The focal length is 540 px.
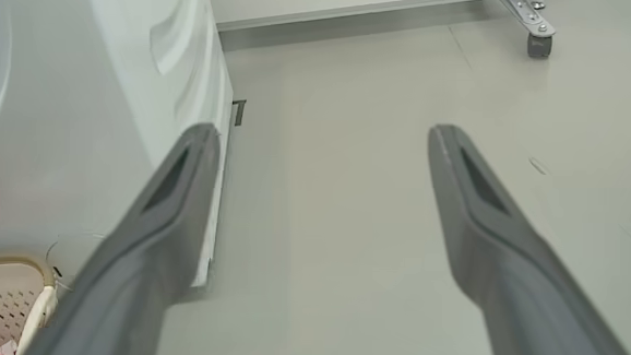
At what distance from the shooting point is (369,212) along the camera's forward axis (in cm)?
74.5

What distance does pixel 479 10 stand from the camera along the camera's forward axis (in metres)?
1.154

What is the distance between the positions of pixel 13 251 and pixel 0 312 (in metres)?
0.070

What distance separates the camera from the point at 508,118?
857mm

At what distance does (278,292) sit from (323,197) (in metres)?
0.164

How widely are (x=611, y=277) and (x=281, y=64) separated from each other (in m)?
0.695

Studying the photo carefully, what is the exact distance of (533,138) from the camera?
81.7cm

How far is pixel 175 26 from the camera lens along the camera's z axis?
0.622m

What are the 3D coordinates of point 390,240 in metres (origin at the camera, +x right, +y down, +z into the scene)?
(0.093, 0.078, 0.706)

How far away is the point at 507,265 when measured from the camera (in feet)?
0.257

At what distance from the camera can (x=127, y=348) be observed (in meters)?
0.068

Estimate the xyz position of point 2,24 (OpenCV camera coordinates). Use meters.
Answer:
(-0.259, -0.124, 0.418)

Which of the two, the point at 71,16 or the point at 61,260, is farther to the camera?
the point at 61,260

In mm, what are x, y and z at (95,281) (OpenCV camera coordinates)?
(-30, 14, 74)

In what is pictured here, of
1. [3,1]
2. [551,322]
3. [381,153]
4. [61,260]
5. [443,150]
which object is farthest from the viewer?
[381,153]

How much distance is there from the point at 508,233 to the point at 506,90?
901 mm

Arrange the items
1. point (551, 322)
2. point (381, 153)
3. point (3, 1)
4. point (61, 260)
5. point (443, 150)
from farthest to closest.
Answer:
1. point (381, 153)
2. point (61, 260)
3. point (3, 1)
4. point (443, 150)
5. point (551, 322)

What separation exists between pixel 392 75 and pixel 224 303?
0.535m

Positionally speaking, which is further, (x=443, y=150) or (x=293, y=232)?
(x=293, y=232)

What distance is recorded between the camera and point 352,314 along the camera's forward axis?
2.084ft

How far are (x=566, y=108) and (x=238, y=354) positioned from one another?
618 millimetres

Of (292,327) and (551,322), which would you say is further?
(292,327)

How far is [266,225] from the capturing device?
0.753m
